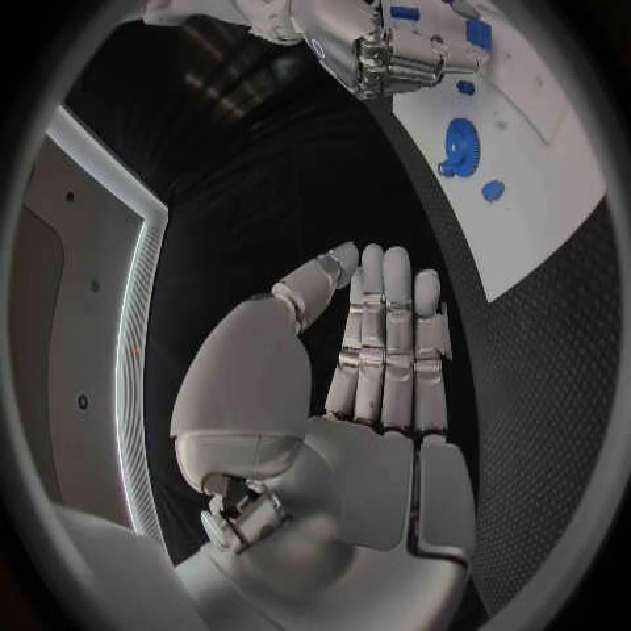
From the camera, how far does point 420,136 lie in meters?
0.227

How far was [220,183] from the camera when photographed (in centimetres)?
100.0

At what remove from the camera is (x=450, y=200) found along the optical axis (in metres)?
0.200

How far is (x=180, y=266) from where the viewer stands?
3.222ft

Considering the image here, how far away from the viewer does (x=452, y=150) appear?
141 millimetres

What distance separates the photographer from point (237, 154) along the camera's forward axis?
0.931 metres

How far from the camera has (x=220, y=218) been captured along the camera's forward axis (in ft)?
3.122

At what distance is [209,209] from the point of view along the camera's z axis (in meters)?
0.997
